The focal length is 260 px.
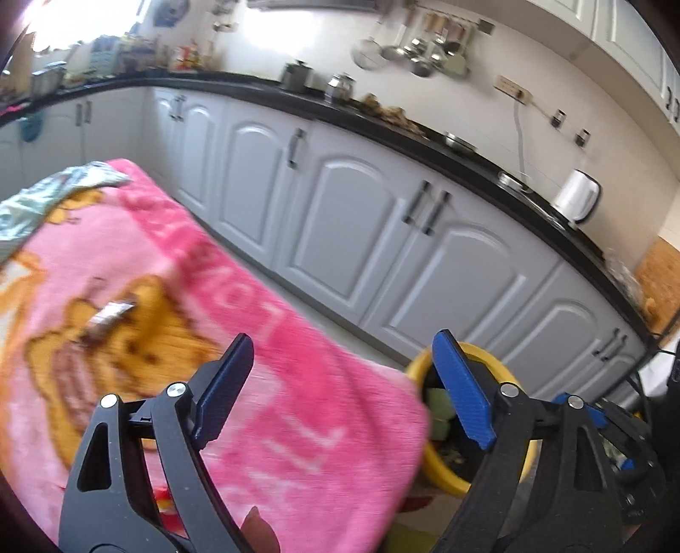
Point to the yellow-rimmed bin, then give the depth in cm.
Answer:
[429,464], 22.3 cm

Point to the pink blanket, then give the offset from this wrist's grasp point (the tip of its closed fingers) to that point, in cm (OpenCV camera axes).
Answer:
(298,426), offset (-3.5, 9.6, 6.0)

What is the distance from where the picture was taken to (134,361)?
16.9cm

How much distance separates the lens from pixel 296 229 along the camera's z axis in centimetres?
86.6

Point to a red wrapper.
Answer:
(166,502)

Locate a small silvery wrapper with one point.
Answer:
(111,315)

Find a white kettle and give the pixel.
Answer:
[578,200]

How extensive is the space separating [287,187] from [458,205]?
522 millimetres

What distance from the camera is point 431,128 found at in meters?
0.983

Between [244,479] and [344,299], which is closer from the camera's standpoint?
[244,479]

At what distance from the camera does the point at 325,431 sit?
0.628ft

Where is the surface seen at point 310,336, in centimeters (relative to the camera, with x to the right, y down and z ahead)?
(-3.0, 6.6, 25.9)

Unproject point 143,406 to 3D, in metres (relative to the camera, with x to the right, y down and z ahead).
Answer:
(-0.067, 0.046, 0.061)

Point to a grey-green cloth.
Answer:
(43, 200)

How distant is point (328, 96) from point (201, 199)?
71.5 cm

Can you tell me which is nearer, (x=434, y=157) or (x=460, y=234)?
(x=434, y=157)

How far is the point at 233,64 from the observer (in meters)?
1.229

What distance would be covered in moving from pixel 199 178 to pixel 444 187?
3.276 ft

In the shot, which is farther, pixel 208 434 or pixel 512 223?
pixel 512 223

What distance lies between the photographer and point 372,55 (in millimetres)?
906

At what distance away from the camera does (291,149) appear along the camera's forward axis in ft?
2.411

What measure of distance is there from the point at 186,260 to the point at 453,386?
296 millimetres

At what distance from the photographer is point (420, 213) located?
647 mm
